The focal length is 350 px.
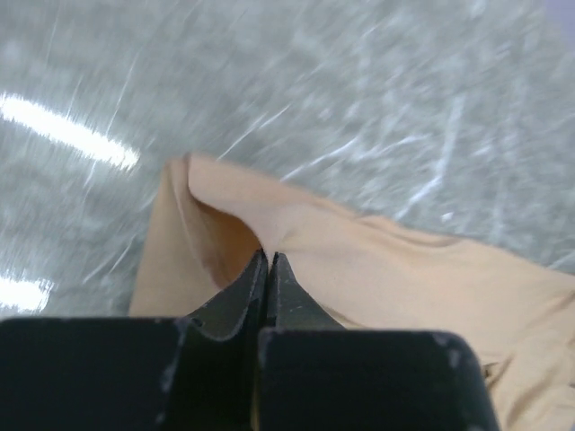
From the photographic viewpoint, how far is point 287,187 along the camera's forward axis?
266 millimetres

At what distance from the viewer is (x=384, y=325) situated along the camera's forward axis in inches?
12.71

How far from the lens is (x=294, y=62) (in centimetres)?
26.7

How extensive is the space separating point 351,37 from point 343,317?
0.24 m

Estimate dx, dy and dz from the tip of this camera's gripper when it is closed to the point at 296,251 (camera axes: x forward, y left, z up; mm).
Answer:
(125, -14, -9)

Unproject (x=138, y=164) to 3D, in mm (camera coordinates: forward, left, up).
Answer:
(222, 93, 34)

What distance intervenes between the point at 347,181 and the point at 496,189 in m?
0.21

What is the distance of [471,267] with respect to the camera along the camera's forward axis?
374 mm

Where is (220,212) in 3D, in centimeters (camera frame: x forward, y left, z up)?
(24.1, 4.5, 0.4)

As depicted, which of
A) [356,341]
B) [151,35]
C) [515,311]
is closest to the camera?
[356,341]

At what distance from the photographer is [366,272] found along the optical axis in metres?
0.31

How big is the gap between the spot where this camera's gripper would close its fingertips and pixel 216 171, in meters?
0.11

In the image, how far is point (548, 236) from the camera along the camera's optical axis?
0.46 m

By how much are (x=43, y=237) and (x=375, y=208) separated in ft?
0.82

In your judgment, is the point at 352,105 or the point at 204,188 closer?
the point at 204,188

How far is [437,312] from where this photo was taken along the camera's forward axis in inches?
14.02

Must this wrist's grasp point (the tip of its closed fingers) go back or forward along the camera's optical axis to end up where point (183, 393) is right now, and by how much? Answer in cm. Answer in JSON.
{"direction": "back", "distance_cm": 11.2}

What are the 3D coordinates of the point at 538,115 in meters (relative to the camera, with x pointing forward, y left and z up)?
(0.427, -0.310, 0.126)

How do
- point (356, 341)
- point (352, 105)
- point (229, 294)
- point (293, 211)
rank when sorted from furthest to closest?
point (352, 105)
point (293, 211)
point (229, 294)
point (356, 341)

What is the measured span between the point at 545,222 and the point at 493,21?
10.19 inches

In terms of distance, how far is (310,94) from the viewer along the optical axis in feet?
0.90

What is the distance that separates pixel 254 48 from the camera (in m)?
0.25

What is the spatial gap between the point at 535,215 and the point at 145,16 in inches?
18.80

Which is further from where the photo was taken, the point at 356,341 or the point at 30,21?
the point at 30,21

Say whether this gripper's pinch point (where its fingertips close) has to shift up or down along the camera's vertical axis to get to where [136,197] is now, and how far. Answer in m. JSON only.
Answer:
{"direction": "up", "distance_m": 0.031}

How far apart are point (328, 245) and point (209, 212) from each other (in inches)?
4.03
